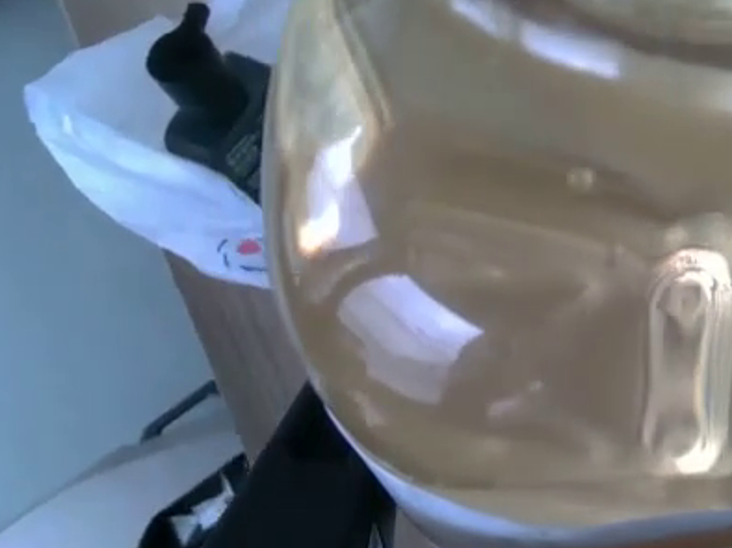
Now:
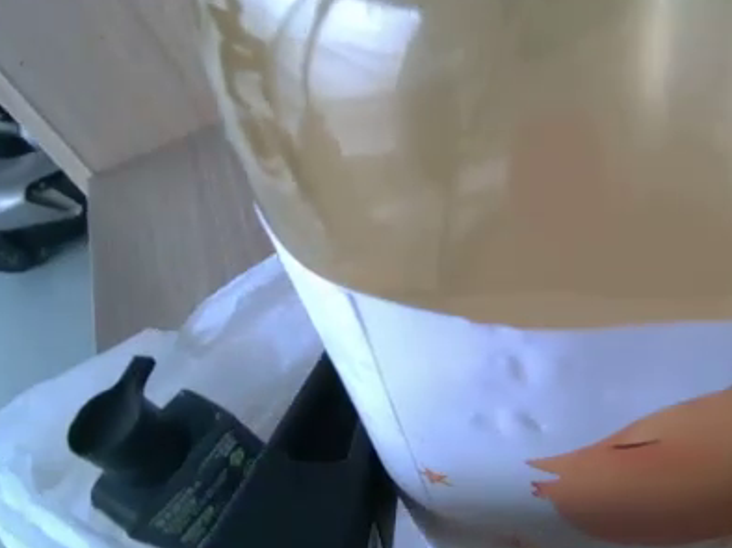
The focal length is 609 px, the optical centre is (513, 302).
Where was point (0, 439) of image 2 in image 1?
[60, 95]
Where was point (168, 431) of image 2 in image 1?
[229, 82]
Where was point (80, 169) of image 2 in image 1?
out of view
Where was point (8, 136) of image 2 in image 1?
out of view
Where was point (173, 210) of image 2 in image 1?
out of view
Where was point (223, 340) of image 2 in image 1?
[236, 29]
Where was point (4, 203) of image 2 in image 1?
out of view
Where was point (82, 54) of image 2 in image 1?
out of view
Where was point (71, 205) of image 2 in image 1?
out of view
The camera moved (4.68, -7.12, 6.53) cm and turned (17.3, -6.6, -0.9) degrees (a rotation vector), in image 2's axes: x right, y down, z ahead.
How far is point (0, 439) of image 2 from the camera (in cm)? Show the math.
In image 1: (60, 95)
Lens distortion: too large to triangulate
Depth ≈ 27.3 cm
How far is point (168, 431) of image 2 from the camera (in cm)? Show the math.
In image 1: (229, 82)
Lens distortion: small
Without the rotation = (229, 82) rotated by (-17.3, 6.6, 0.9) degrees = (326, 276)
Parallax in x = 326 - 168 = 158 px
Pixels from centre = 326 - 513 = -187 px
Depth = (focal length * move right - pixels from centre * move ahead) / parallax = (609 * 4.68 - (-187) * 6.53) / 158 = (2850.12 - (-1221.11)) / 158 = 4071.23 / 158 = 25.8 cm
